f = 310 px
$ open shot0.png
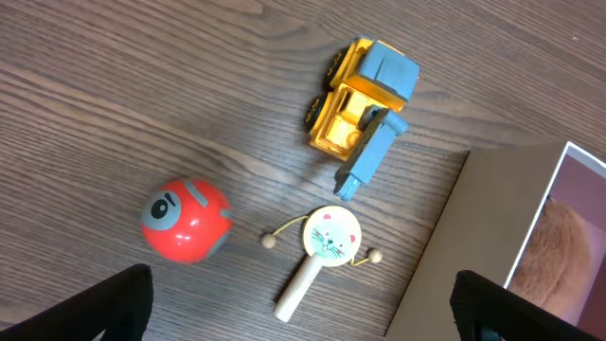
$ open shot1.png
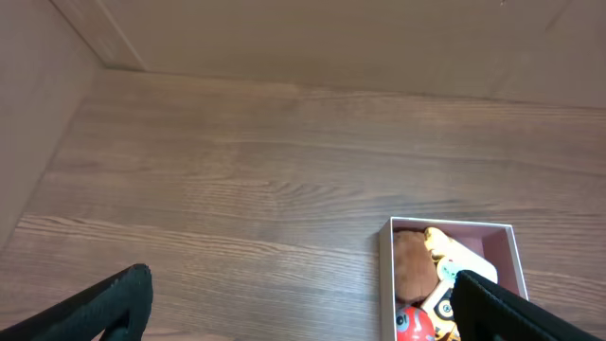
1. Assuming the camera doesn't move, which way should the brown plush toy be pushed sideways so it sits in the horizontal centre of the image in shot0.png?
left
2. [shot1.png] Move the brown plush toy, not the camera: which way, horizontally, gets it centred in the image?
left
